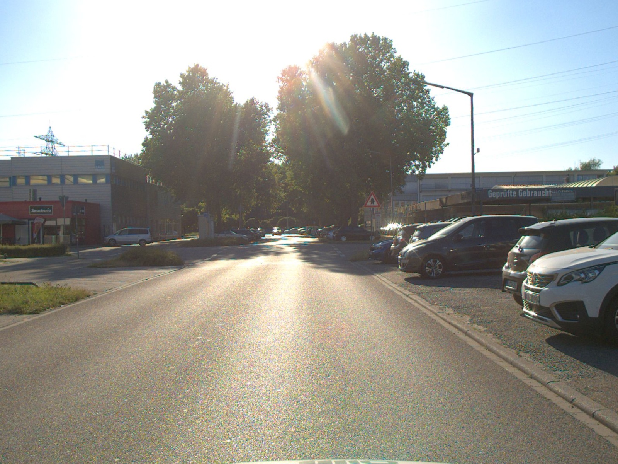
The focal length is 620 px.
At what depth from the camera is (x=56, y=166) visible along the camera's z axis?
63.7 metres

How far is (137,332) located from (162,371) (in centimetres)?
308

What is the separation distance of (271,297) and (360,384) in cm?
787

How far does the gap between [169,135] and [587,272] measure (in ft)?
199

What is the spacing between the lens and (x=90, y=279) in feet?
72.1

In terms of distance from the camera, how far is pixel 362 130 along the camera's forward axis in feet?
204

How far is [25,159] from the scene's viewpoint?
6361 cm

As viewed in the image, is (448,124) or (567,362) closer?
(567,362)

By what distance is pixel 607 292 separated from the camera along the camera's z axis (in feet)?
22.3

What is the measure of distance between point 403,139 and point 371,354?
57.7 m

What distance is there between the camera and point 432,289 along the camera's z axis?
15.0 metres

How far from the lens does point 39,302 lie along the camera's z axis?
13.9 metres

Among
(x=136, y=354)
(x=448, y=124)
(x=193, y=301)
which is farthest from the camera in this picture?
(x=448, y=124)

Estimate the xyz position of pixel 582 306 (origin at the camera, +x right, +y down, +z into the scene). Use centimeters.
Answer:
(327, 85, 743)

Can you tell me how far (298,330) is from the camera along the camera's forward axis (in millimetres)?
9524

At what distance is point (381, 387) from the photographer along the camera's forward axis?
6.30 metres

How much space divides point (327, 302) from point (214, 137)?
59106mm

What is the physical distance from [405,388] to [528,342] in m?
2.80

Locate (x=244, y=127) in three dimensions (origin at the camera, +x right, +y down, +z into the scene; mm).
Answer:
(-7480, -11583, 72153)

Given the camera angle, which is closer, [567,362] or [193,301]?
[567,362]

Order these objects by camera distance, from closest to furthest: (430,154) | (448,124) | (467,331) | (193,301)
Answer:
(467,331), (193,301), (430,154), (448,124)

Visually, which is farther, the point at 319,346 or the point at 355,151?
the point at 355,151

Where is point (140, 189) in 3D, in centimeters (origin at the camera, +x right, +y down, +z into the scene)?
(-2079, -501, 7698)
